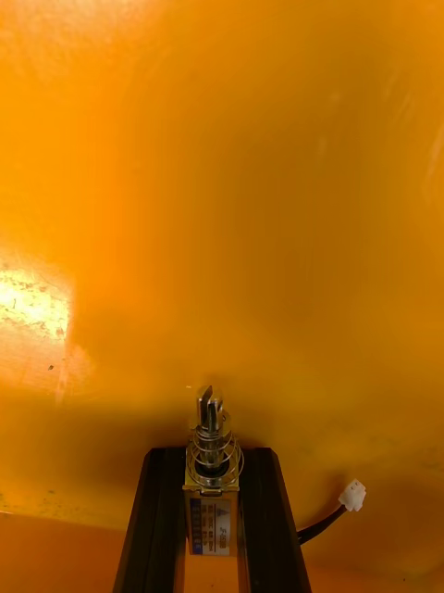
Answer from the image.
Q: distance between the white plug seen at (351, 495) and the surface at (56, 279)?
roughly 0.104 m
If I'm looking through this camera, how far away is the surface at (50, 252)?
roughly 0.068 m
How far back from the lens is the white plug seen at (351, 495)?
roughly 0.109 m
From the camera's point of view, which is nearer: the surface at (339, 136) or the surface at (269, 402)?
the surface at (339, 136)
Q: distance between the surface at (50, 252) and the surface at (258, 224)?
roughly 0.039 m
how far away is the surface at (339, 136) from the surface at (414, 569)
roughly 0.163 m
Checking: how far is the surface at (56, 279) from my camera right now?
roughly 0.071 m
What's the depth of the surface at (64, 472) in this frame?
roughly 0.100 m
